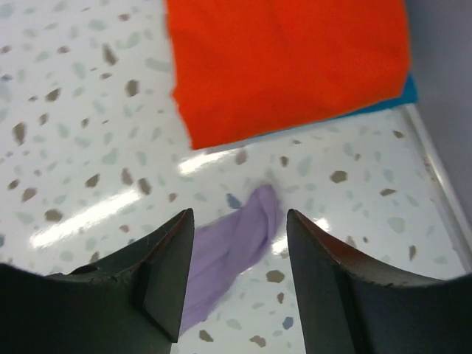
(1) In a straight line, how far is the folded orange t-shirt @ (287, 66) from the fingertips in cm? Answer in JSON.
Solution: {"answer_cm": 16.0}
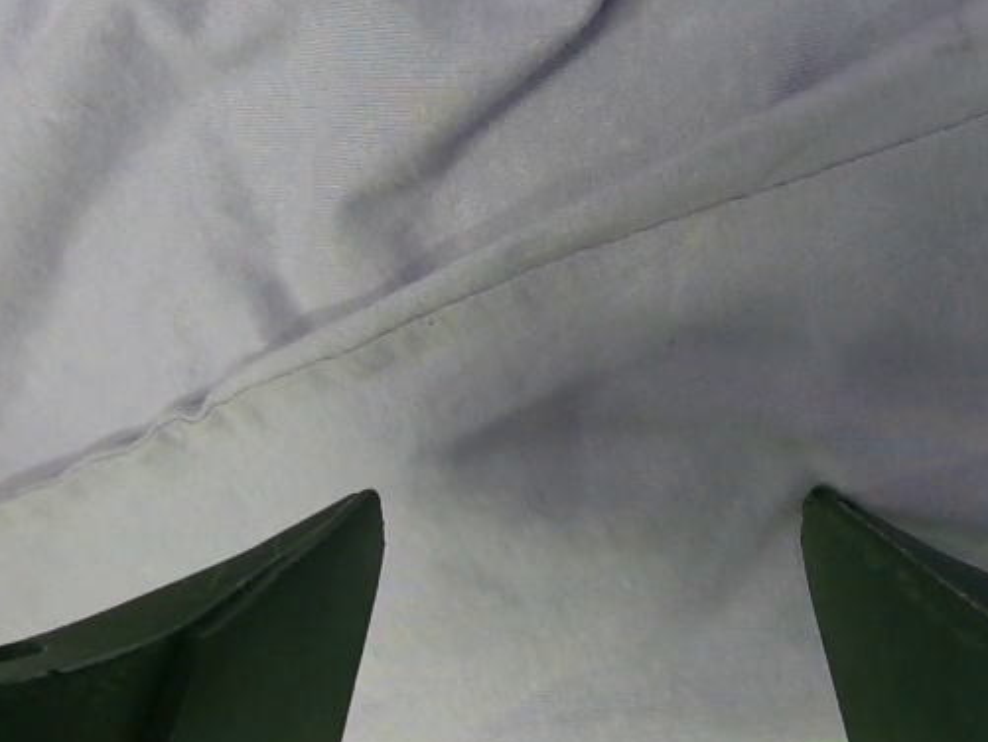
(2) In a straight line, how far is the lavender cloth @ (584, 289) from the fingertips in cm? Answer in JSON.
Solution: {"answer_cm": 4.2}
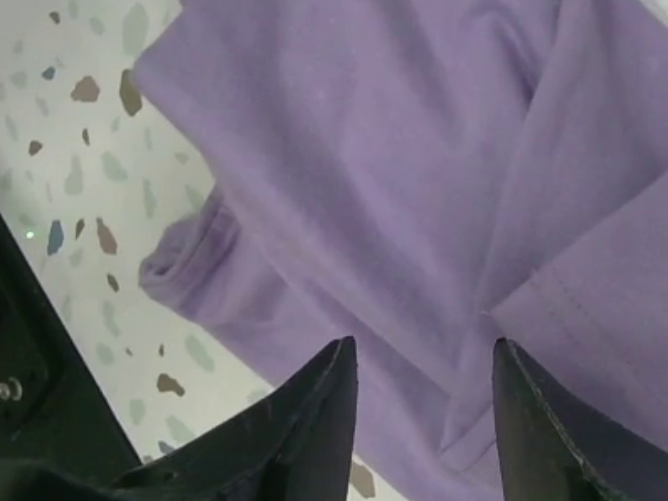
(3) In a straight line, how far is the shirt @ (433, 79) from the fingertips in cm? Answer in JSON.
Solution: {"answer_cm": 8.5}
